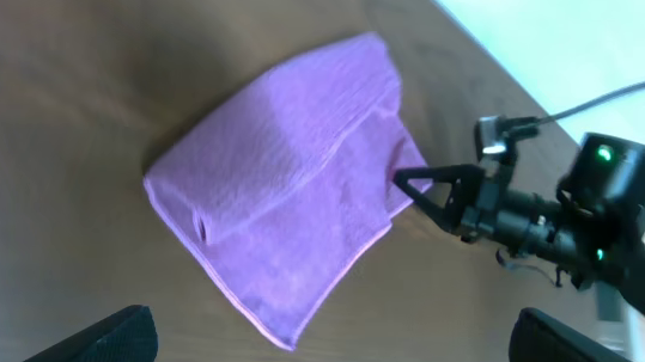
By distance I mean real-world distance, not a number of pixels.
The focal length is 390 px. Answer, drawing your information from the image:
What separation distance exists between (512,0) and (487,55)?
0.092 m

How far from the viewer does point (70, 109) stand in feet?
0.787

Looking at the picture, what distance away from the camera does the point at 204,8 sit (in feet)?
1.016

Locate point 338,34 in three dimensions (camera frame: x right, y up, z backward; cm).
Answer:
(1.6, 15.4, -40.9)

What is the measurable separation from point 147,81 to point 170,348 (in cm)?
18.3

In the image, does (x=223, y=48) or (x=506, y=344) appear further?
(x=506, y=344)

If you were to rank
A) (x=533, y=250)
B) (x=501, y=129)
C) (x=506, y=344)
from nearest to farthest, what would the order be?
(x=533, y=250), (x=501, y=129), (x=506, y=344)

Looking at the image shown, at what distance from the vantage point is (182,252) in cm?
27.3

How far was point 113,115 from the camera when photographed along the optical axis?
0.839ft

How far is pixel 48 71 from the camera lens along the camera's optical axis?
0.235 meters

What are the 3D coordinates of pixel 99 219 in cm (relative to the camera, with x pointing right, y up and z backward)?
(-13.9, -2.4, -24.3)

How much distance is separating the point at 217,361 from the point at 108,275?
3.90 inches

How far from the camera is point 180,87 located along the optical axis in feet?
0.945

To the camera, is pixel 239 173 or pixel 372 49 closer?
pixel 239 173

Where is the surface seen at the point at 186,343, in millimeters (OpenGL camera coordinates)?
(-94, -112, -266)

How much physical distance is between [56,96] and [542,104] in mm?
800

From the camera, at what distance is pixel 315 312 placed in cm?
33.9

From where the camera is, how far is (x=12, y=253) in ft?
0.697

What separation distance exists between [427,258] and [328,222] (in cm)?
17.3

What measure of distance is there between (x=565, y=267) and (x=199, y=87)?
349 millimetres

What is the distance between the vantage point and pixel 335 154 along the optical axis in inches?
14.09

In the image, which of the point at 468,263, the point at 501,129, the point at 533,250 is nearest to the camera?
the point at 533,250

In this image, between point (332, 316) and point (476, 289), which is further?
point (476, 289)
